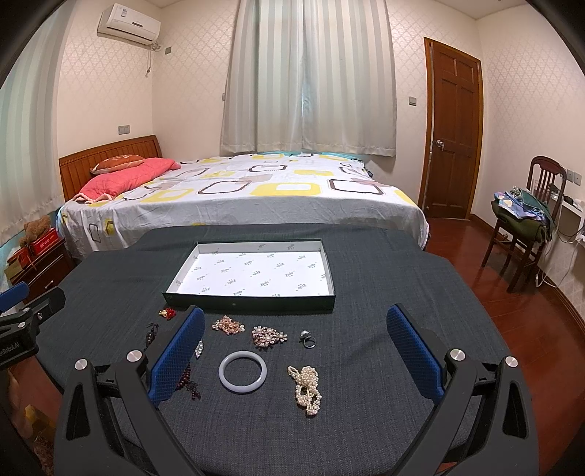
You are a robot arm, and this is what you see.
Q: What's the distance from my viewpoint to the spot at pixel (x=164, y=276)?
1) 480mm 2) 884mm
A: 1
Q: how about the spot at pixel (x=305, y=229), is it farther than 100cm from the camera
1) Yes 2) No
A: 2
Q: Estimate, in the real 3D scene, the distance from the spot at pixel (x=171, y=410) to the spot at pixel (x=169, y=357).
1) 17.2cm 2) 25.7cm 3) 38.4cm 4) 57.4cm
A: 2
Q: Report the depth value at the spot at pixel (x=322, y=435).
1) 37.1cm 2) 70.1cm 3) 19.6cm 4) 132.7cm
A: 3
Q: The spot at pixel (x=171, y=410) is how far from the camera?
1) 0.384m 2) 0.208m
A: 2
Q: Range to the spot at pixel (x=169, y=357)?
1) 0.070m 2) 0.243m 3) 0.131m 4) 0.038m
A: 1
